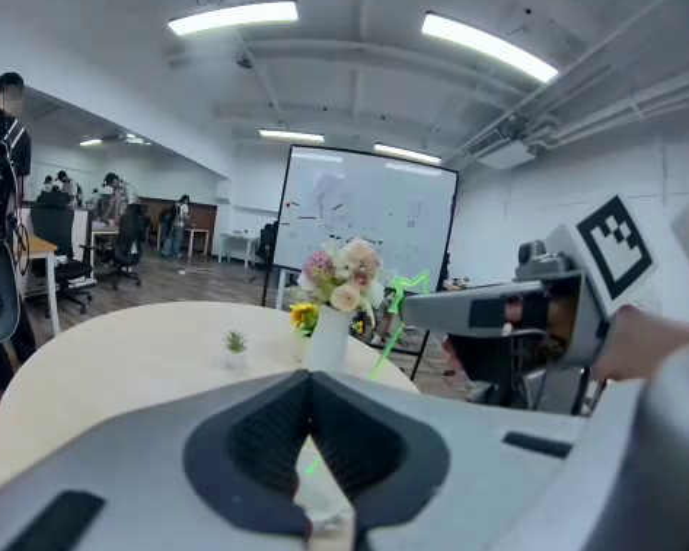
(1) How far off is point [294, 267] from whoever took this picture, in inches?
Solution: 58.1 inches
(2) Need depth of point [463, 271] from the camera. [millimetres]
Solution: 4239 millimetres
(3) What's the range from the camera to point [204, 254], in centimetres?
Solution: 429.5 centimetres
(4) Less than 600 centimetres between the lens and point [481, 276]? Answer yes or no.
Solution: yes
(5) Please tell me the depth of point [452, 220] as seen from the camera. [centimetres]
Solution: 139.4 centimetres
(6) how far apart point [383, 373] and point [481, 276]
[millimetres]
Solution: 3882 millimetres
